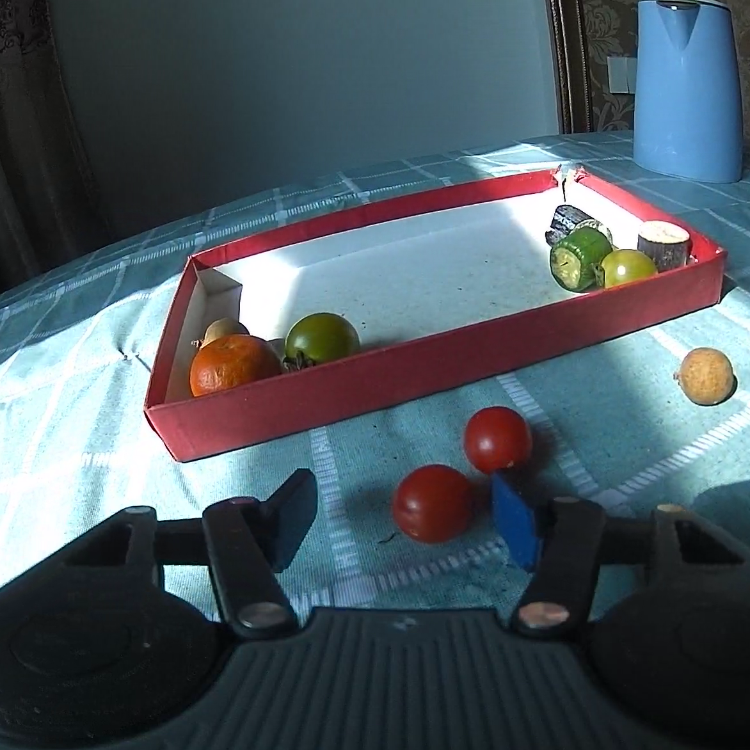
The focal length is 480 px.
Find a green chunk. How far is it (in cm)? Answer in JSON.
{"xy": [578, 258], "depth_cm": 25.6}
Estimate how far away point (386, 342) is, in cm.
25.3
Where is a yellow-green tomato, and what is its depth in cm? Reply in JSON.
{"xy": [629, 266], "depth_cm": 23.3}
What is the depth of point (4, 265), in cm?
72.3
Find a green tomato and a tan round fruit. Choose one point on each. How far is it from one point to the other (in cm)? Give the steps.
Green tomato: at (322, 338), depth ≈ 21.3 cm
Tan round fruit: at (707, 375), depth ≈ 17.1 cm
Difference in the image plane ≈ 16.5 cm
Depth difference = 21.3 − 17.1 = 4.2 cm
Straight-line distance = √(difference in the image plane² + depth difference²) = √(16.5² + 4.2²) = 17.0 cm
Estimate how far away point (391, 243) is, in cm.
35.8
